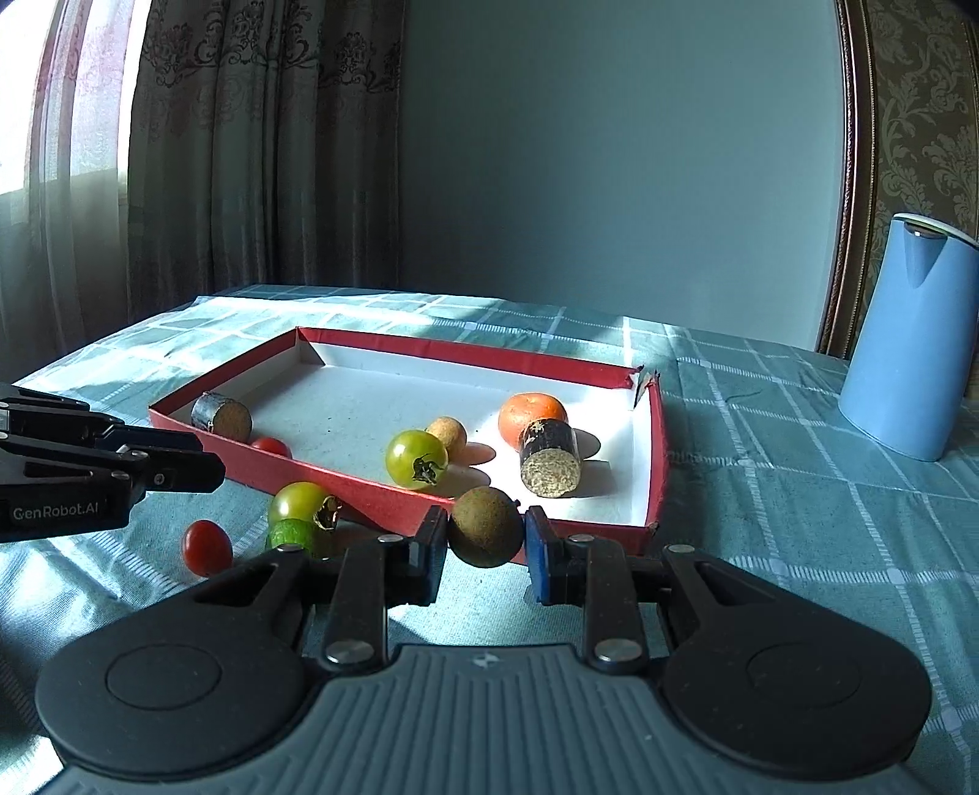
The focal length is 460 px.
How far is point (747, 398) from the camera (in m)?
0.39
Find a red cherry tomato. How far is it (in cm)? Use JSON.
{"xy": [207, 546], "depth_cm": 17.5}
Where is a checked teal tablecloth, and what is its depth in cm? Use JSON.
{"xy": [796, 490], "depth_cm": 25.4}
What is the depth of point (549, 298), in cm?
119.7
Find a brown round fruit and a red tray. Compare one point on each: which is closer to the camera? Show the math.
Brown round fruit: at (485, 534), depth ~ 13.1 cm
Red tray: at (658, 453), depth ~ 24.3 cm
Comparison: 13.1 < 24.3
Answer: brown round fruit
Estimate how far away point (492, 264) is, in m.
1.24
